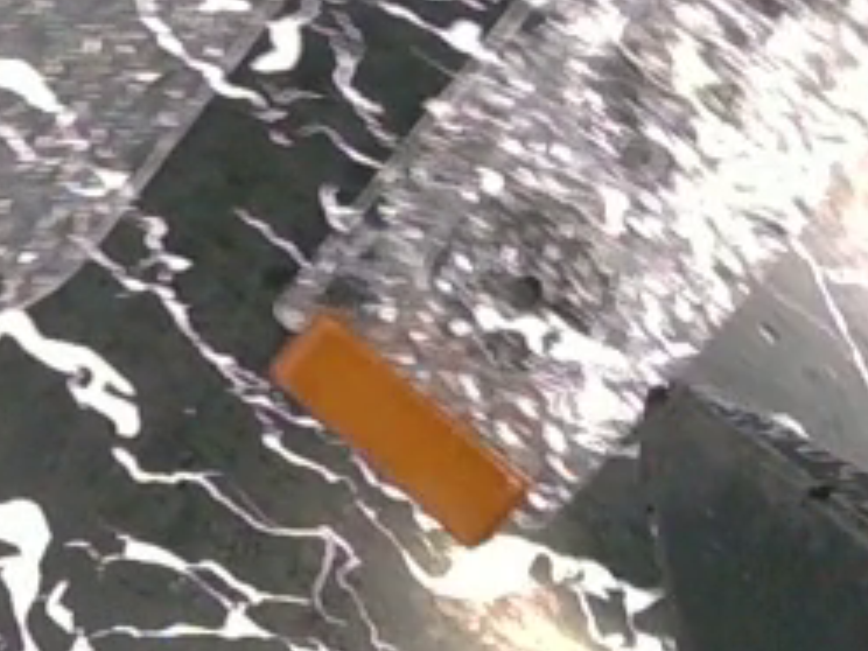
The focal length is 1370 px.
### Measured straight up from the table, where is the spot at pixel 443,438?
~7.9 cm.

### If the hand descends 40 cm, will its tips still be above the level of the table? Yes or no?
No.

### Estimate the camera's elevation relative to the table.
~36.8 cm.

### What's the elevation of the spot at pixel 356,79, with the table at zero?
~0.0 cm.

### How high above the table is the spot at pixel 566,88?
~6.9 cm.

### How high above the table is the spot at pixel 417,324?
~6.8 cm.

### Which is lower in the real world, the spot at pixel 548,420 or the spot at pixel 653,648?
The spot at pixel 653,648.

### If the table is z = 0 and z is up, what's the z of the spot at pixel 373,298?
~6.9 cm.

